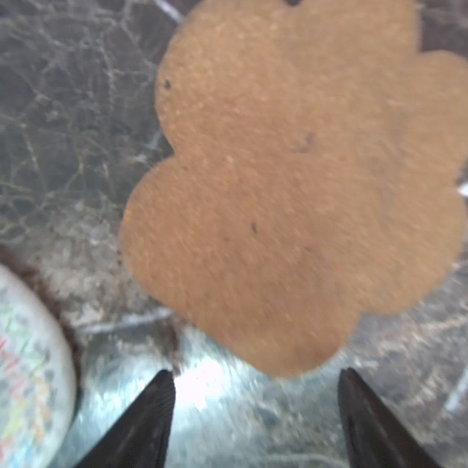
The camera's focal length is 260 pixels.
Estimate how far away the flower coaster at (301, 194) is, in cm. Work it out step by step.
True span ≈ 10.9 cm
Edges: (172, 146), (467, 218)
Apparent span = √((467 - 172)² + (218 - 146)²) = 304 px
Distance from the camera = focal length · true span / apparent span = 260 · 10.9 / 304 = 9.3 cm
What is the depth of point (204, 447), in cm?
11.0
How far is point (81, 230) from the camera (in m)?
0.089
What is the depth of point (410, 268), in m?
0.099
